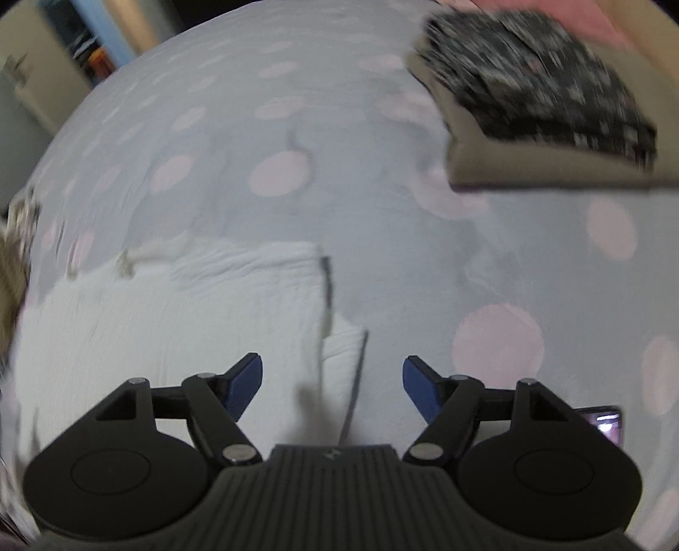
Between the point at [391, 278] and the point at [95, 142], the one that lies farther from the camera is the point at [95, 142].
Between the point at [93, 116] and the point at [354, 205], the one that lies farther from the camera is the point at [93, 116].
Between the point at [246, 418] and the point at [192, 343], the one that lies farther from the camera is the point at [192, 343].
